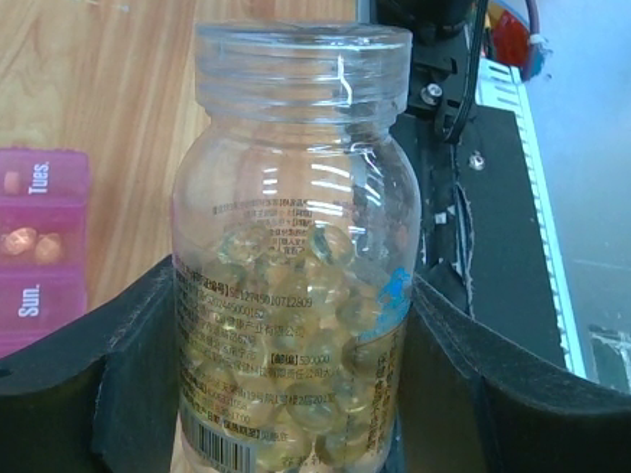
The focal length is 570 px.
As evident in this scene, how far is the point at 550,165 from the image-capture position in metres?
0.37

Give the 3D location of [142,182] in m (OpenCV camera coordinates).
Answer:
(-0.085, -0.026, 0.271)

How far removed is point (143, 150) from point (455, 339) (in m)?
0.22

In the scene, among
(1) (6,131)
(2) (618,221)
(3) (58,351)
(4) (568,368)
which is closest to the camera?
(3) (58,351)

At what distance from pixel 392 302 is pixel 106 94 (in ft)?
0.77

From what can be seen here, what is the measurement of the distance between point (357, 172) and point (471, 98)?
284mm

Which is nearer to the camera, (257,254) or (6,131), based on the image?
(257,254)

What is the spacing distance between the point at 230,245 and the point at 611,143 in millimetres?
389

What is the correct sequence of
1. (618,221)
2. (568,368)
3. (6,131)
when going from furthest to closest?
(618,221)
(568,368)
(6,131)

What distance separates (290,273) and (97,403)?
0.04 meters

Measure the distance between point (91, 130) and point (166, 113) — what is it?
4.0 cm

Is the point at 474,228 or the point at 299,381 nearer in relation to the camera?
the point at 299,381

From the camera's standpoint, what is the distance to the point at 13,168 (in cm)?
22.9

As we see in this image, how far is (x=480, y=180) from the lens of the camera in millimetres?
342

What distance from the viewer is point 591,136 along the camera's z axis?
40.1 centimetres

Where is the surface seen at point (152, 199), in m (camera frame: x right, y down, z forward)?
(-0.079, -0.018, 0.269)

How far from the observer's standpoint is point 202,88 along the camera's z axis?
0.312 feet

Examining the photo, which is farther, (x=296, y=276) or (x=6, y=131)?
(x=6, y=131)

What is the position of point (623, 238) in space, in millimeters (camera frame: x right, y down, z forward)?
(194, 1, 361)

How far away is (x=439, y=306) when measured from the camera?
0.11 meters

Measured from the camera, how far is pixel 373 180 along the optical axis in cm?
9.7

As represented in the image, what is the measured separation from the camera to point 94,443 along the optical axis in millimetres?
76

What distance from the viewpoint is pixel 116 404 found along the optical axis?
0.276 ft
